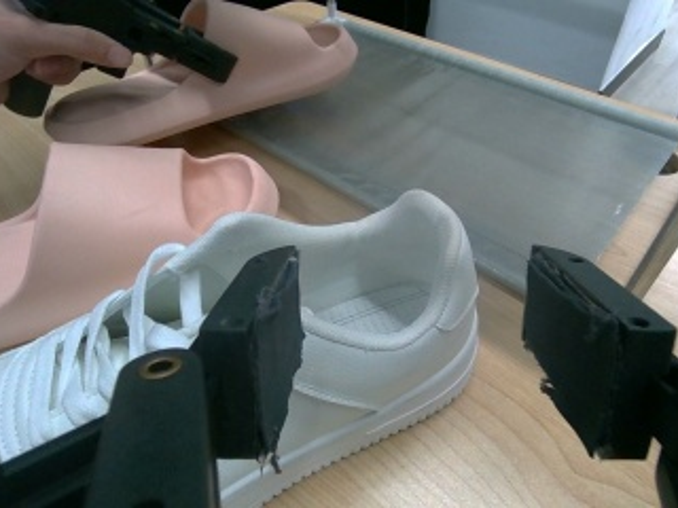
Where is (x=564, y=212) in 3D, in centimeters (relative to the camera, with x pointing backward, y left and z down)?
(-33.3, -16.9, -3.1)

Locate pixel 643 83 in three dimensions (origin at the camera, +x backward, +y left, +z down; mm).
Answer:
(-1738, -1214, -682)

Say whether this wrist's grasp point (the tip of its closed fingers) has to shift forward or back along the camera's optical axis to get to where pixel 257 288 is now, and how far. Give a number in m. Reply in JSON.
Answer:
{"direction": "back", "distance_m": 0.025}

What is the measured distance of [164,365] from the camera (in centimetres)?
7.2

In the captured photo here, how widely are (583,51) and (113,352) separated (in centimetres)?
181.3

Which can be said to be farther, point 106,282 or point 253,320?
point 106,282

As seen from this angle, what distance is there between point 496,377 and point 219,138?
32.2cm

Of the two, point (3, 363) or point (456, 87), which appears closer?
point (3, 363)

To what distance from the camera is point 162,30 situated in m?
0.319

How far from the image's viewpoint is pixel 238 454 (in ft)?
0.253

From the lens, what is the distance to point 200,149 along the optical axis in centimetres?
42.3

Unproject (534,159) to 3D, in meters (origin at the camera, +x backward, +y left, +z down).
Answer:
(-0.379, -0.166, -0.080)

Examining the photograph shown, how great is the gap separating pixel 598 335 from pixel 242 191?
11.17 inches

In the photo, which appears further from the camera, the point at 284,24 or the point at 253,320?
the point at 284,24

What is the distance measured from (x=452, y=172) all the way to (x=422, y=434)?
22.0cm

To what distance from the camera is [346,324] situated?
0.814 ft

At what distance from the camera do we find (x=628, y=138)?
1.287 feet

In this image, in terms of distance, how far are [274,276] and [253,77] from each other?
1.063ft

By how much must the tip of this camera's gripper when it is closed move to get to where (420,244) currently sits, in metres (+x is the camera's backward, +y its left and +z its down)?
(-0.108, -0.022, -0.011)

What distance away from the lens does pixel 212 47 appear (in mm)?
345

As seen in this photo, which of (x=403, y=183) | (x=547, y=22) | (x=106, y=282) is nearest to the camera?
(x=106, y=282)

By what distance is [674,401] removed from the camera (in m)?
0.063

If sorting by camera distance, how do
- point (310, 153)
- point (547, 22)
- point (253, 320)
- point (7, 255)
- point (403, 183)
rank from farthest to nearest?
1. point (547, 22)
2. point (310, 153)
3. point (403, 183)
4. point (7, 255)
5. point (253, 320)

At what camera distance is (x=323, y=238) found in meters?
0.222

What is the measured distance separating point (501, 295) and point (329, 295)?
0.113 meters

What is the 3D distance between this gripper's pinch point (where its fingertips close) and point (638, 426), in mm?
56

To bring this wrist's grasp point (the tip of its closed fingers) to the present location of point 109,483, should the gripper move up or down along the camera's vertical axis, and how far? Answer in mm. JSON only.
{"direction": "down", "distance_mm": 18}
